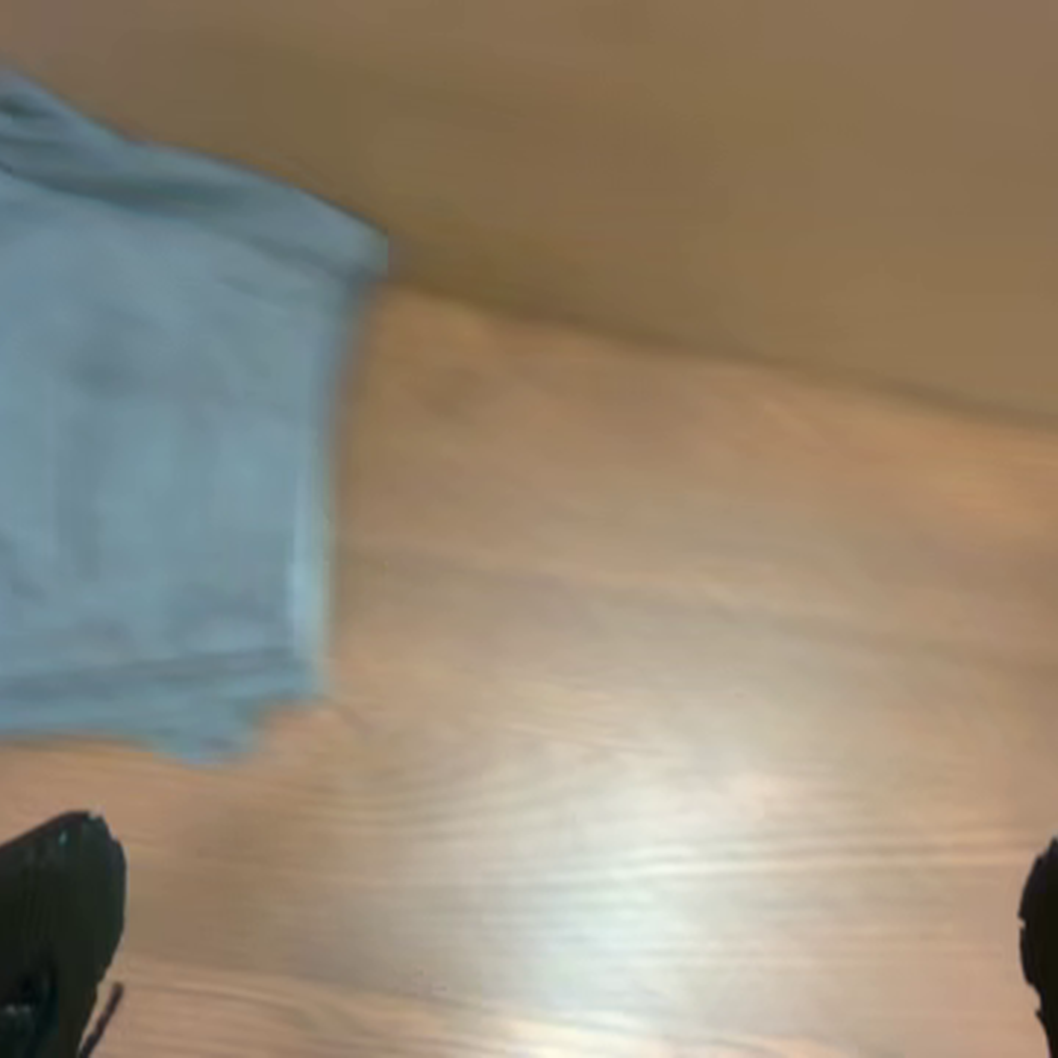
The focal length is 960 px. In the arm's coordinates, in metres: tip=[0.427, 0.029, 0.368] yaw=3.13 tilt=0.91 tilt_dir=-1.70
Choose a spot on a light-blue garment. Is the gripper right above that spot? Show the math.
Light-blue garment: pixel (42, 304)
Going straight down, the gripper lands at: (440, 956)
Error right in the picture ≈ -0.206 m
Error up in the picture ≈ 0.270 m
Picture right, in the arm's axes = (cos(yaw), sin(yaw)) = (cos(3.13), sin(3.13)) = (-1.000, 0.012)
Picture up, in the arm's axes = (-sin(yaw), cos(yaw)) = (-0.012, -1.000)
Move = error right × picture right + error up × picture up = -0.206 × (-1.000, 0.012) + 0.270 × (-0.012, -1.000) = (0.203, -0.272) m
Target = tip + move = (0.427, 0.029) + (0.203, -0.272) = (0.630, -0.243) m
Distance to move = √(0.203² + (-0.272)²) = 0.339 m
Lined up (within 0.02 m)? 0.339 ≥ 0.02, so no
